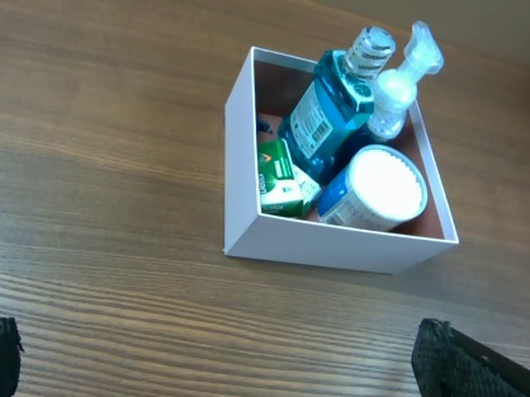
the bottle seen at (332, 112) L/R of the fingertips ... Right.
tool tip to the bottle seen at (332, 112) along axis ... 299mm.
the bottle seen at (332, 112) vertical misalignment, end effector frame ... Down by 26mm.
